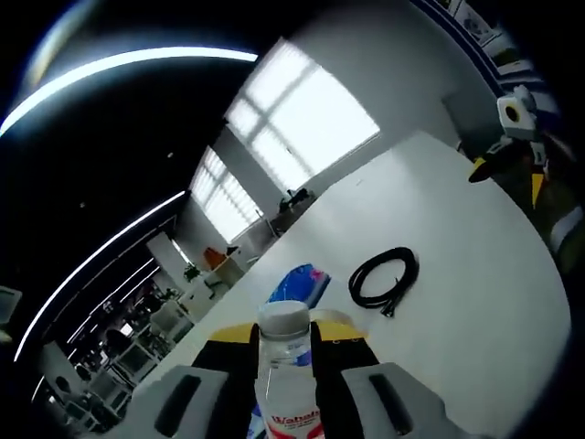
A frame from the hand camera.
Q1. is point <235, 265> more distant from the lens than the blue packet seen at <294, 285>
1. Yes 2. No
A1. 1

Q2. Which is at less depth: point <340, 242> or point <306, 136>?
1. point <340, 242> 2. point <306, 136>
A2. 1

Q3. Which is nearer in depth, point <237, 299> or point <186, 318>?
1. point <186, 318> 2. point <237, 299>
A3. 2

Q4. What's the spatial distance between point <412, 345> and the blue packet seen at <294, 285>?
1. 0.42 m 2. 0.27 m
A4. 2

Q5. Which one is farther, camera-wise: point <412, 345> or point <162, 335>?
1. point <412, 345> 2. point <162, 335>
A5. 2

